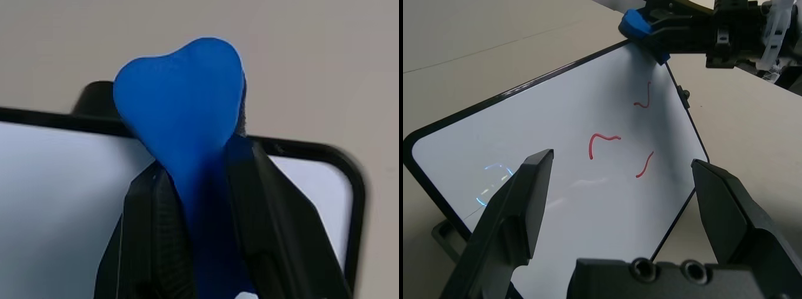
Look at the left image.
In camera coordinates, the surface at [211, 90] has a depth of 4.9 inches.
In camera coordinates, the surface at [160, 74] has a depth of 4.9 inches.
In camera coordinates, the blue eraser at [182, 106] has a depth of 4.9 inches.
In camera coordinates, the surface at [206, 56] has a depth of 4.9 inches.
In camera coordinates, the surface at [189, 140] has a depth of 4.9 inches.
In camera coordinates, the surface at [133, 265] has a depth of 3.5 inches.
